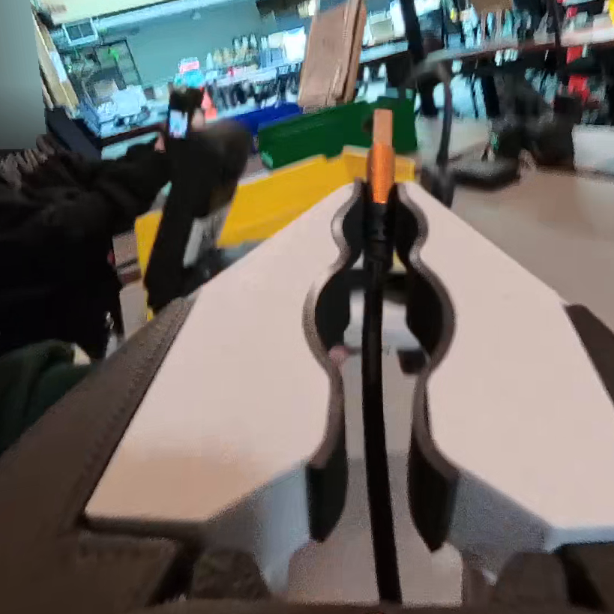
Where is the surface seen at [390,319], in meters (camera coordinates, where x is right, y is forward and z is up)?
(0.048, 0.314, -0.005)

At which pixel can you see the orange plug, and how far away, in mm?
(381, 154), 139 mm

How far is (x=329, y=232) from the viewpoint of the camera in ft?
0.363

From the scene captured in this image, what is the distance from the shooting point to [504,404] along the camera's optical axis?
7.6 cm

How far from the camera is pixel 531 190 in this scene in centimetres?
73.3

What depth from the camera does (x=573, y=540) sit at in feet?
0.206

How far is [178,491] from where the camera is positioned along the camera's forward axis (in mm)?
72

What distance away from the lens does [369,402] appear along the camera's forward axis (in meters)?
0.136

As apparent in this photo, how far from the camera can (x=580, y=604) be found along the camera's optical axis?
6.0cm

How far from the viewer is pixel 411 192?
122 millimetres

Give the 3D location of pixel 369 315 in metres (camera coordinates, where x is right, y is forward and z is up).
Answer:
(0.016, 0.134, -0.001)
